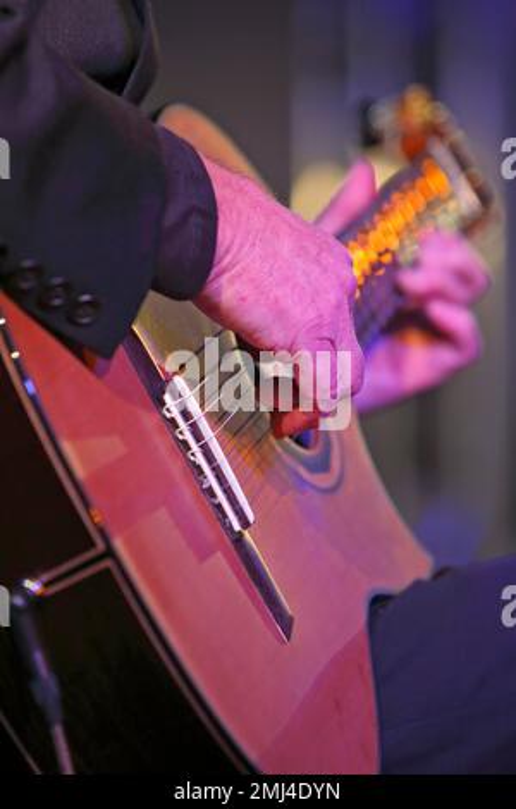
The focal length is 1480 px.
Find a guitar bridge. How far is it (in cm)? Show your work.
Position in the image: (207, 455)
Edges: (169, 382), (245, 529)
Apparent span = sqrt((245 - 169)**2 + (529 - 382)**2) = 165 px
Physical span ~ 8.0 cm
Depth = focal length * physical span / apparent span = 1480 * 8.0 / 165 = 71.8 cm
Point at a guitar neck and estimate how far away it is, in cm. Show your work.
Position in the image: (405, 226)
Edges: (355, 324), (461, 150)
Apparent span = sqrt((461 - 355)**2 + (324 - 150)**2) = 204 px
Physical span ~ 15.1 cm
Depth = focal length * physical span / apparent span = 1480 * 15.1 / 204 = 109.5 cm
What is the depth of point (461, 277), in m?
1.231
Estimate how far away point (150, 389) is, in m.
0.703
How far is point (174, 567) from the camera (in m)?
0.682
